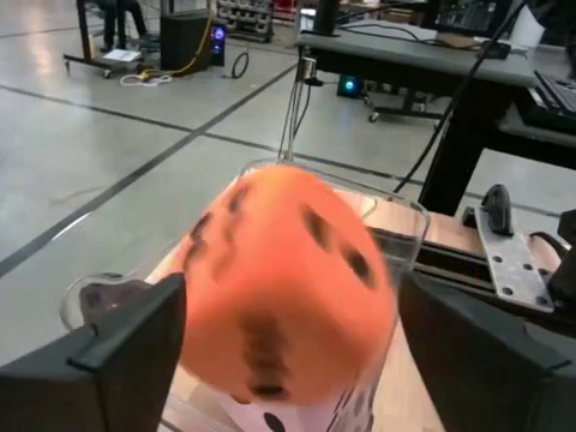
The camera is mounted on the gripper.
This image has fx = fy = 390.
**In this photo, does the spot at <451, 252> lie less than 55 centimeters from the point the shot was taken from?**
yep

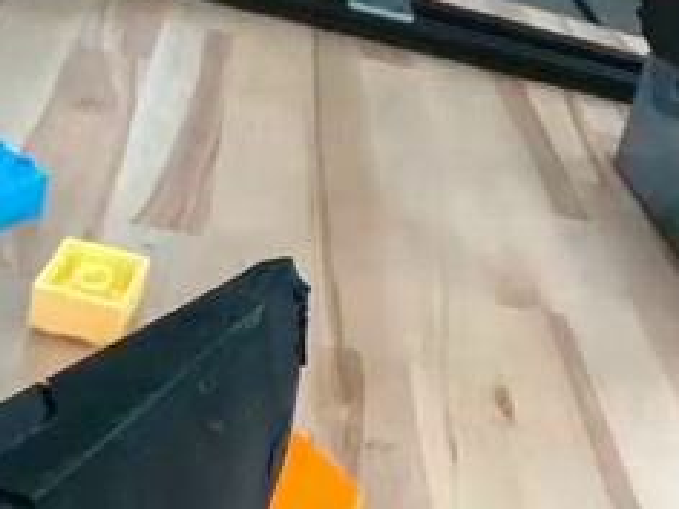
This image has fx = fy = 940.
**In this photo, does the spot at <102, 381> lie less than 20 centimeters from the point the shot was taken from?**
yep

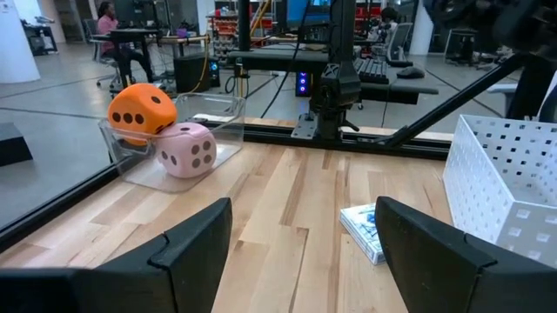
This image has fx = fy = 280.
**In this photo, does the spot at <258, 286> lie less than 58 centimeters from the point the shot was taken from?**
yep

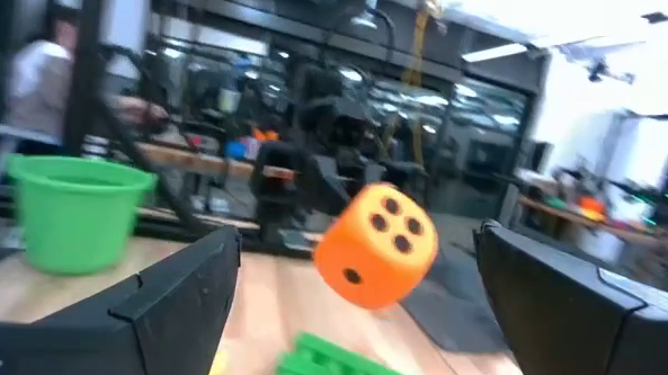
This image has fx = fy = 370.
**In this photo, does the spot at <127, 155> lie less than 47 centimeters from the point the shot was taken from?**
nope

